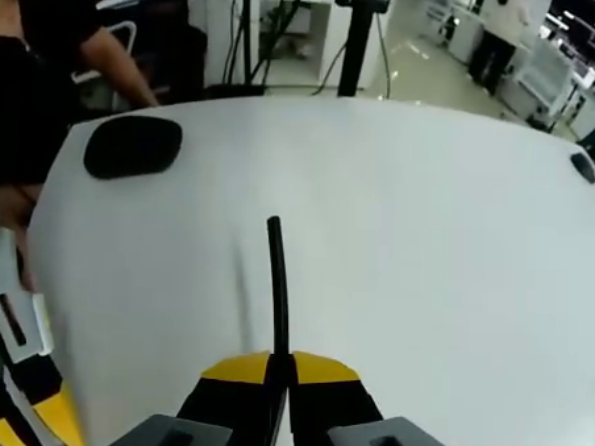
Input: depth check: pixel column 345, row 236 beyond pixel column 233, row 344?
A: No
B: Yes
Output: B
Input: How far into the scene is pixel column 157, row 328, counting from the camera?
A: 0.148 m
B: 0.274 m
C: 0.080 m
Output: A
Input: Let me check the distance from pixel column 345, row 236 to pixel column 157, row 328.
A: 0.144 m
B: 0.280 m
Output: A
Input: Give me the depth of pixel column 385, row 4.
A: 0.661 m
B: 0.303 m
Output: B
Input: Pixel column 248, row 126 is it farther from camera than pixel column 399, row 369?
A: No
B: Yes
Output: B
